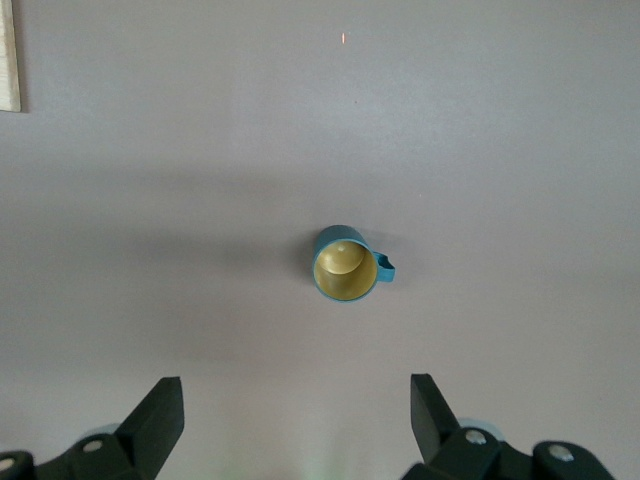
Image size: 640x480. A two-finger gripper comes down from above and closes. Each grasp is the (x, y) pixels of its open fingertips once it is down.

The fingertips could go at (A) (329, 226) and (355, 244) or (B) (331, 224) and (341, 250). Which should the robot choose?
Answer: B

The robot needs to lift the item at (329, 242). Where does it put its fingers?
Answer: [[333, 222], [339, 252]]

